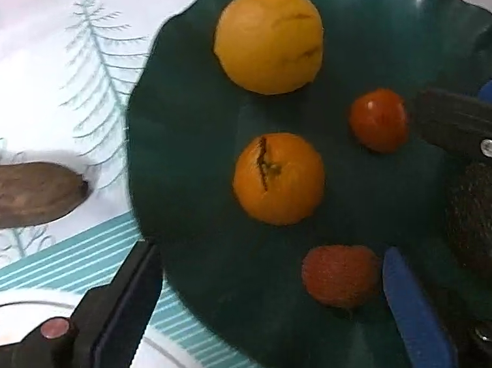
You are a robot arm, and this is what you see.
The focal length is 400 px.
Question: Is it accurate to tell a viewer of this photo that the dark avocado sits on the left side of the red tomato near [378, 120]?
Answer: no

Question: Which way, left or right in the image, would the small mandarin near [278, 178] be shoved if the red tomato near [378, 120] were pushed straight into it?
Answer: left

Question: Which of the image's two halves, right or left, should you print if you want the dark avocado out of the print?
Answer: left

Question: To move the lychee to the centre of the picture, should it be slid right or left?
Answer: left

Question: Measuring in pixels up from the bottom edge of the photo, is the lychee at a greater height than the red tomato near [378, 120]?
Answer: no

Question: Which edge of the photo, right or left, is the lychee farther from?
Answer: left

